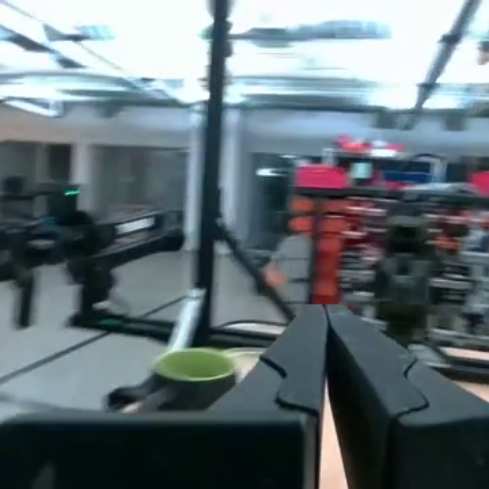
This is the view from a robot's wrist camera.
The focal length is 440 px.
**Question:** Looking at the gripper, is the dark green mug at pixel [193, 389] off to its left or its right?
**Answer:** Left.

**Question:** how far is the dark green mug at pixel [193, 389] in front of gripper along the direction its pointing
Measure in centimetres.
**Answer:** 24.8 centimetres.

